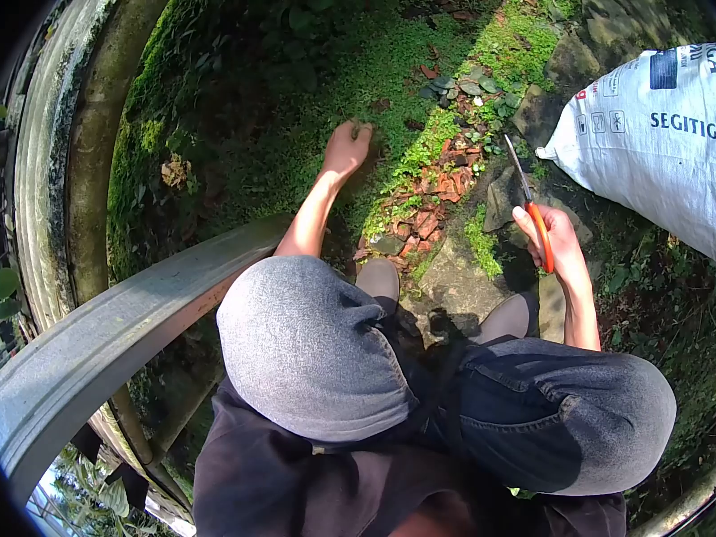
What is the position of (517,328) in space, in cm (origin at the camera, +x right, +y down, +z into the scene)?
(30.9, 11.7, 46.2)

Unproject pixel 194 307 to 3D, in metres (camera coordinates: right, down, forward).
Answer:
(-0.168, 0.039, 0.244)

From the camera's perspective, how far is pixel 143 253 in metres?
0.78

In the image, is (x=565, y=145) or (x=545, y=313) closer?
(x=565, y=145)

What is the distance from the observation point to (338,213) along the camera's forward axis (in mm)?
550

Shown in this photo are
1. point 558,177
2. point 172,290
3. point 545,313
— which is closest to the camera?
point 172,290

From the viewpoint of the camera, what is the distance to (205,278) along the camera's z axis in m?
0.27

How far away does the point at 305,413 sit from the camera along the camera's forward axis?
163mm

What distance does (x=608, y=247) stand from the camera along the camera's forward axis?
1.327 ft

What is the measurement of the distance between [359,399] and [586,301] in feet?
0.97

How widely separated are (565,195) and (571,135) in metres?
0.12

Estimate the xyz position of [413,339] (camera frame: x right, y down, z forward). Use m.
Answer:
(0.124, 0.159, 0.599)

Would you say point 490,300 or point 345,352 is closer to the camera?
point 345,352

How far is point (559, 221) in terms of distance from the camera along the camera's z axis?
0.930ft

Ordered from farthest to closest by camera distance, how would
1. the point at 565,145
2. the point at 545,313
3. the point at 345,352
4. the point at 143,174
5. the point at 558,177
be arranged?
the point at 143,174
the point at 545,313
the point at 558,177
the point at 565,145
the point at 345,352

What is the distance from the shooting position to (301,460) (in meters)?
0.19

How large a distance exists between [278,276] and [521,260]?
473 mm

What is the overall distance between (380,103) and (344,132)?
4.49 inches

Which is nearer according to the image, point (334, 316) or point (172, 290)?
point (334, 316)

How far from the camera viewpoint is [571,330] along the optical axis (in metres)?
0.28

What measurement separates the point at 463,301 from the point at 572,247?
284 mm

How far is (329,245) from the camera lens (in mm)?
572

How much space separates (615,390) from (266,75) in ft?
2.37
